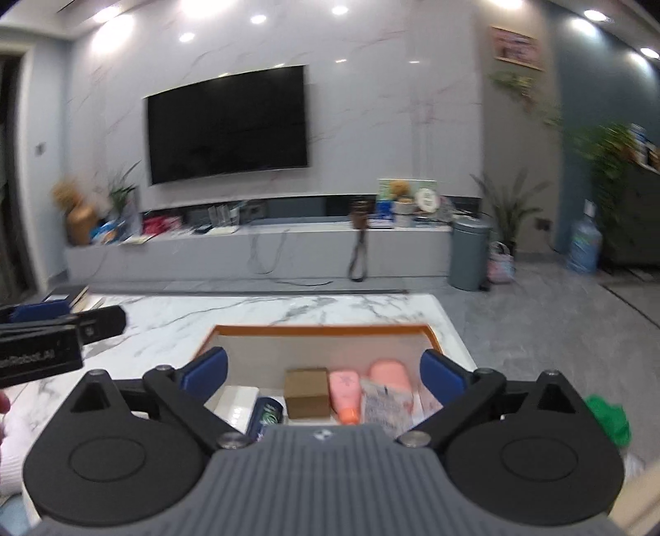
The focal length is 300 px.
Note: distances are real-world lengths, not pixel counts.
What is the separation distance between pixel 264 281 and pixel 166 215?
3.412 ft

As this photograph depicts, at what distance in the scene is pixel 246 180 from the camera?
2051 millimetres

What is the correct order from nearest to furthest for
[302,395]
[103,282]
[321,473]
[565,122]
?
[321,473]
[302,395]
[565,122]
[103,282]

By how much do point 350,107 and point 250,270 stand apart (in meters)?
1.274

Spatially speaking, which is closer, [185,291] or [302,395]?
[302,395]

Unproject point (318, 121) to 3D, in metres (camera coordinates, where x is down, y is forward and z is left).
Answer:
(-1.028, 1.859, 0.044)

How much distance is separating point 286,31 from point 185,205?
4.869 ft

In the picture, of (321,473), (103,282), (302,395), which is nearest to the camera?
(321,473)

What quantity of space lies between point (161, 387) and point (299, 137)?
78.31 inches

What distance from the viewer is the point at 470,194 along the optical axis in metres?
1.974

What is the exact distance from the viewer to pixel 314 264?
6.480ft

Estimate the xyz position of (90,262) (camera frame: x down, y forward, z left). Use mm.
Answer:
(-124, 2082, 2008)

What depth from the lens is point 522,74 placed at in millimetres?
1590

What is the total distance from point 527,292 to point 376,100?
1.572 meters

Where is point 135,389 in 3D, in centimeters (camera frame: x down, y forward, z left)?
(3.2, 7.3, 5.5)

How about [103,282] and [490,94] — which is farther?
[103,282]

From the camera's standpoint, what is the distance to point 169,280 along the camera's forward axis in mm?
2063

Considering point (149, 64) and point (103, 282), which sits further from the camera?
point (103, 282)

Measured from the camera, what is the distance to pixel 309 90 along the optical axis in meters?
1.776

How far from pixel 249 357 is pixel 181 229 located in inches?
80.99

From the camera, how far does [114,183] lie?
81.34 inches

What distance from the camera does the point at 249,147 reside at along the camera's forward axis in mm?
1868

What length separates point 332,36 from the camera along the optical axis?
1.614m
